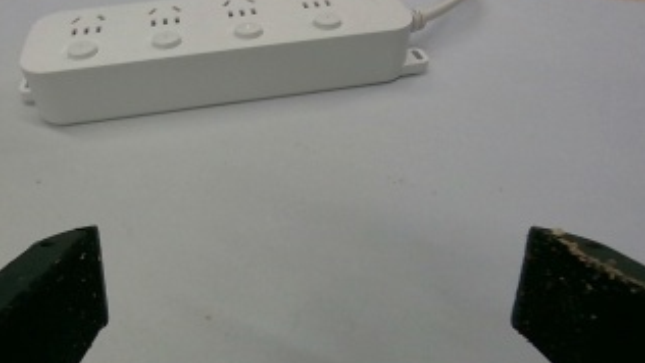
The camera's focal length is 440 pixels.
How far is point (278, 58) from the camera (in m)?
0.227
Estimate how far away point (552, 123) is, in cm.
22.4
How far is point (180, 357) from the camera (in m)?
0.148
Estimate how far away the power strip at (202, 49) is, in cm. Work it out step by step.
Actual span: about 19.9 cm
Edge pixels: (25, 73), (415, 22)
Apparent span = sqrt((415 - 25)^2 + (73 - 22)^2) = 393 px
Depth = focal length * actual span / apparent span = 440 * 19.9 / 393 = 22.3 cm
